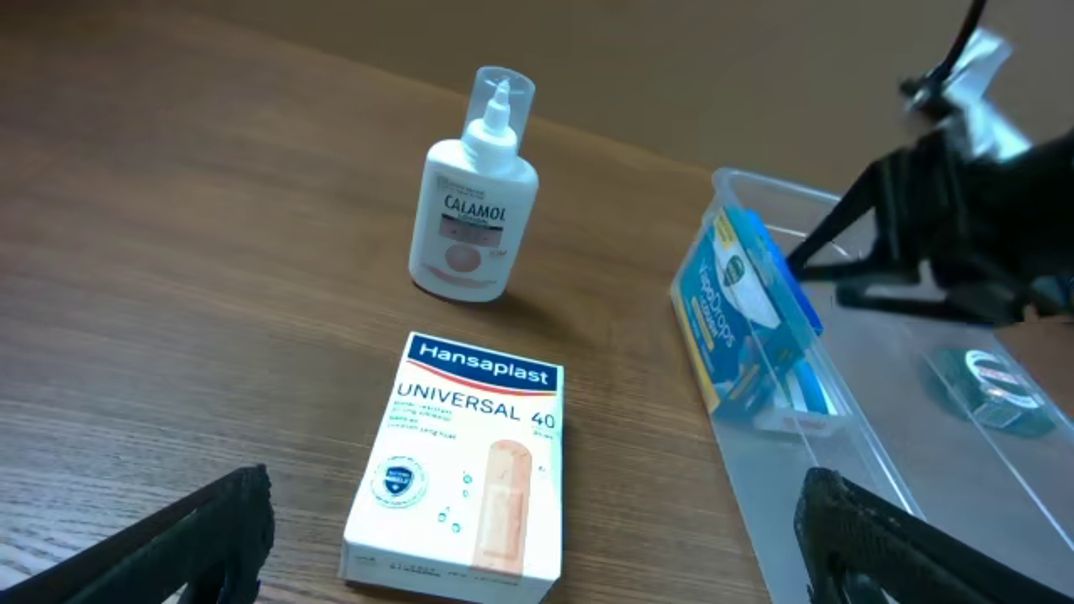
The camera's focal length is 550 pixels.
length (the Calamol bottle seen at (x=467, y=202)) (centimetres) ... 13.9
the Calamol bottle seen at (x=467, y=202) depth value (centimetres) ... 29.5
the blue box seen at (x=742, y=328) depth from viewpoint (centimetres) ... 31.9
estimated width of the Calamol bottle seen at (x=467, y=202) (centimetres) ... 6.2
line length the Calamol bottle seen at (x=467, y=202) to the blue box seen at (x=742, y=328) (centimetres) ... 17.4
